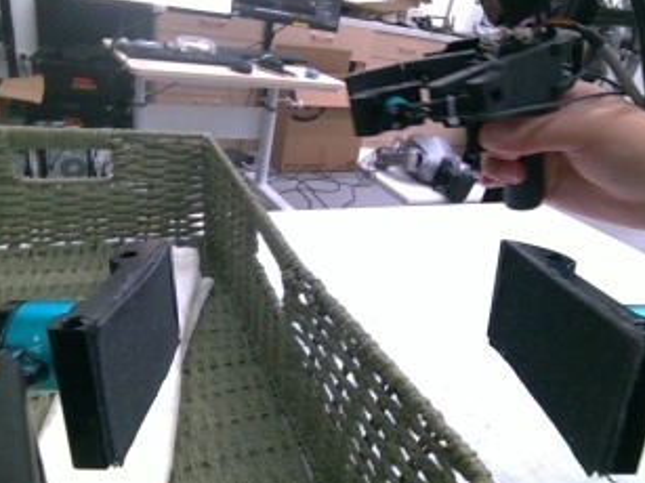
[request] Find the distance between the spot at (618, 332) and the camera.
[reply] 7.0 centimeters
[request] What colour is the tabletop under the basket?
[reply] White
[request] What depth would a depth sensor at the camera report for the white cloth @ (162, 435)?
[reply] 25.9 centimeters
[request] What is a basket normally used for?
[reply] It is used for holding, storing or carrying things.
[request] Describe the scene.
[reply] A woven basket sits on a white table, with black gripper pads in the foreground and something white lying inside the basket. On the right, a hand holds a black device by its handle. Behind them is a cluttered room with a desk, a cardboard box and cables on the floor.
[request] Tell me how far into the scene the spot at (61, 198) sits, measured from the camera.
[reply] 40.1 centimeters
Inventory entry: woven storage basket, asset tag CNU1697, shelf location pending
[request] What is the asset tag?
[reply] CNU1697
